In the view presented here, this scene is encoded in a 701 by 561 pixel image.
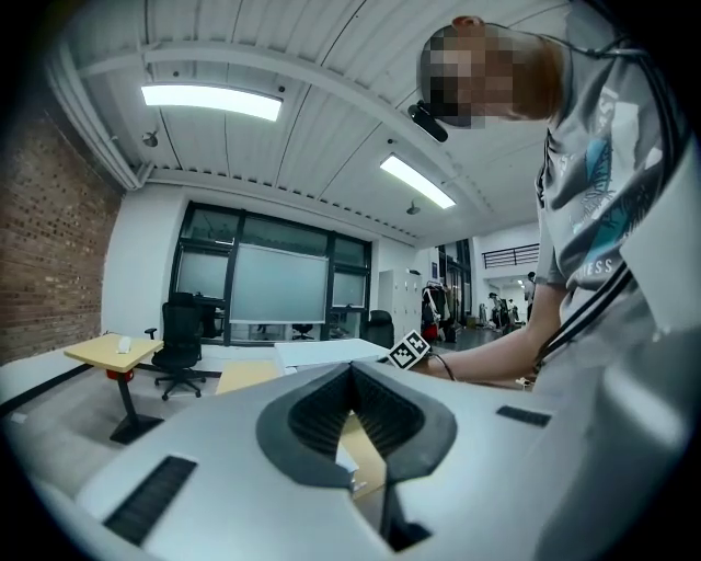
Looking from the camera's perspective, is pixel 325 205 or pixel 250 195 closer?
pixel 250 195

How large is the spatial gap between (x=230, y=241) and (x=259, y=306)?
121.5 centimetres

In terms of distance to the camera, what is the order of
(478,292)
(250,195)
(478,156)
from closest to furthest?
(478,156), (250,195), (478,292)

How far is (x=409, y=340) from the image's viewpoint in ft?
1.240

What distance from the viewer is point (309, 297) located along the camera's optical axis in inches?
120.53

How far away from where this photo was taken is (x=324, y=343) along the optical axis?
79.3 centimetres

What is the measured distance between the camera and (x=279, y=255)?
281.7 centimetres

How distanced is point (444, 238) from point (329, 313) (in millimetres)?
3148

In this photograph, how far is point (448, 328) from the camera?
3.981 m

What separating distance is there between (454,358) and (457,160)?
2.358 meters

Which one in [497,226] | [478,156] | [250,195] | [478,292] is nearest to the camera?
[478,156]

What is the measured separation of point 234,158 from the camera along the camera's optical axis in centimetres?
162.0

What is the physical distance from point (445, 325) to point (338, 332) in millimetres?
2920

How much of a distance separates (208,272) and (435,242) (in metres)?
4.727

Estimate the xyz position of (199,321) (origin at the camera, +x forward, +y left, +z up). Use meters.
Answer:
(2.066, 2.461, -0.641)

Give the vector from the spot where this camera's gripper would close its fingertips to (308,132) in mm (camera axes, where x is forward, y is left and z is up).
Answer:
(1286, 489, 1680)

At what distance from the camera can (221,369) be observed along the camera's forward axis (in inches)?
74.01

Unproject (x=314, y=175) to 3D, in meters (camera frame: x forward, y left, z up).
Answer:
(2.127, 0.548, 1.541)

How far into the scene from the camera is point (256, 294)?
2.561 metres

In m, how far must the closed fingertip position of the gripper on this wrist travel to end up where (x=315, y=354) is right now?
0.579

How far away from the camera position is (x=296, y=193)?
100.45 inches

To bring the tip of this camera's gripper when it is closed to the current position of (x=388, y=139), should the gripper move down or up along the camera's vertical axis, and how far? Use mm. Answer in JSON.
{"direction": "up", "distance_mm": 1626}

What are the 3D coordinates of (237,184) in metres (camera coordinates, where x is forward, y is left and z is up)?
(2.048, 1.799, 1.518)

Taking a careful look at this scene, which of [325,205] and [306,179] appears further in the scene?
[325,205]

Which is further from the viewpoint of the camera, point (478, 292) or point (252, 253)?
point (478, 292)

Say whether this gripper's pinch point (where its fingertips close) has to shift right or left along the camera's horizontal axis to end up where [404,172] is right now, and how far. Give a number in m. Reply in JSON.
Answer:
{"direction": "right", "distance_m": 0.542}

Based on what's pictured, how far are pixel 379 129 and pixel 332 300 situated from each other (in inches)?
109.99
